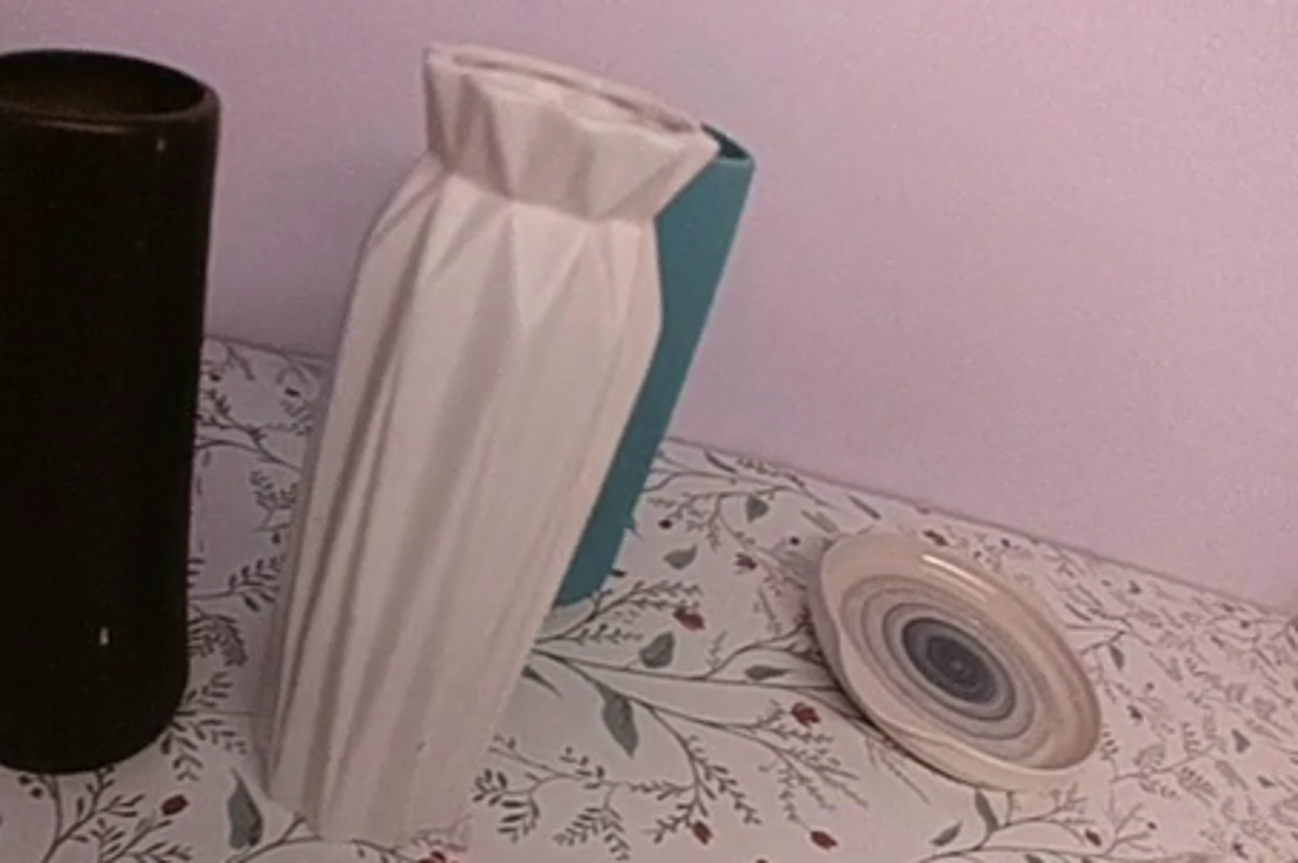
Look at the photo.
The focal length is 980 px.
Is the ribbed white vase near <504, 301>'s width under 4 cm? Answer: No.
Give me the depth of the ribbed white vase near <504, 301>. Tell me briefly. Answer: Roughly 20.3 cm from the viewpoint.
